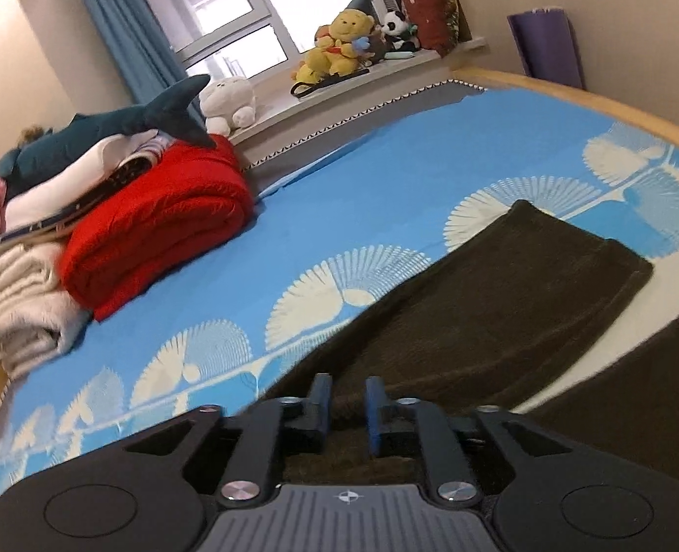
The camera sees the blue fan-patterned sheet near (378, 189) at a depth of 29.8 in.
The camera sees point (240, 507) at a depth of 2.0 in.
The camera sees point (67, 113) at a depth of 40.3 in.
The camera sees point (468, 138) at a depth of 30.5 in.
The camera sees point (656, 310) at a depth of 11.5 in.
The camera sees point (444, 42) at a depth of 44.3 in.
